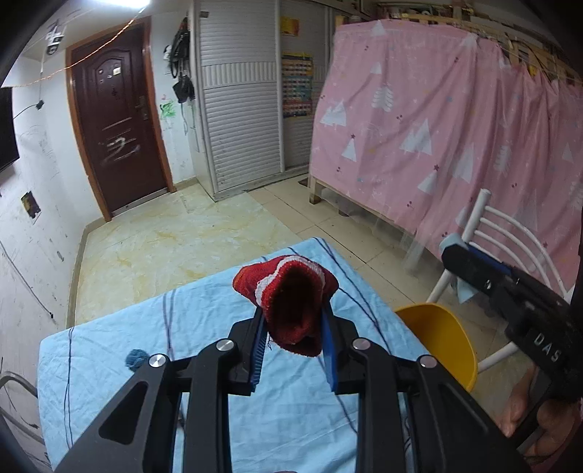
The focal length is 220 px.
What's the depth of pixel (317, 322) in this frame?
109 mm.
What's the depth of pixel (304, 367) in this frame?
219 mm.
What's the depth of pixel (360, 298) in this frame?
282 mm.
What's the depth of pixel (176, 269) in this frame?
1343 mm.
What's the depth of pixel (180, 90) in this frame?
1212 mm.
